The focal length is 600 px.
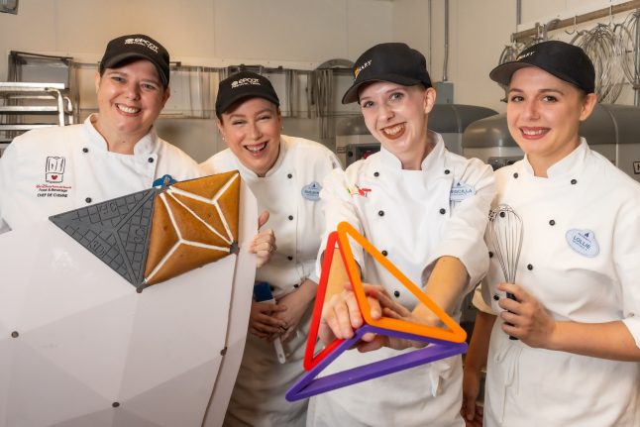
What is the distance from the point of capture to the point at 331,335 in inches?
43.1

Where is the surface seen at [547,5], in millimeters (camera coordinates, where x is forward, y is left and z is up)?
(3562, -1342, 1228)

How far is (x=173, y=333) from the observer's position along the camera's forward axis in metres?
1.48

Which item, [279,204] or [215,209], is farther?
[279,204]

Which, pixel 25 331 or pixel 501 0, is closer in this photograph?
pixel 25 331

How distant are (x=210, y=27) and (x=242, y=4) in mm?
345

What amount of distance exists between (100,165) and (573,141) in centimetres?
124

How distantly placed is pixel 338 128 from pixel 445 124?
80 centimetres

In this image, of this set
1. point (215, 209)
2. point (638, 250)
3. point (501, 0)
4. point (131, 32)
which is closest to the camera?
point (638, 250)

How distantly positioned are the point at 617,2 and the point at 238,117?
2.21 metres

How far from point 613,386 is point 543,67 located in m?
0.74

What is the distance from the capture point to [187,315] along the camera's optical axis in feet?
4.91

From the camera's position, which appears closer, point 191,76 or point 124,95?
point 124,95

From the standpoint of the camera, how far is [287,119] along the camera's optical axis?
5215 mm

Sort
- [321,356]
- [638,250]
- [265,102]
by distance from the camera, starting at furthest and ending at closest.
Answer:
[265,102] > [638,250] > [321,356]

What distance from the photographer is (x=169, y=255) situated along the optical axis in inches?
57.2

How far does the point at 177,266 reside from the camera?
1.46 metres

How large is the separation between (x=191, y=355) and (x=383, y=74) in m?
0.83

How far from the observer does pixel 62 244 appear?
4.62ft

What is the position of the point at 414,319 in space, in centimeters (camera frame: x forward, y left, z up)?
(110, -17, -19)

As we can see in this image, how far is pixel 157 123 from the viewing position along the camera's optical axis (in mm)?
4969

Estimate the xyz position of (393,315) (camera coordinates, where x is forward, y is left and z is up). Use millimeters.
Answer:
(1035, -127, -175)

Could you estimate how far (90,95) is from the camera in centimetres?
471
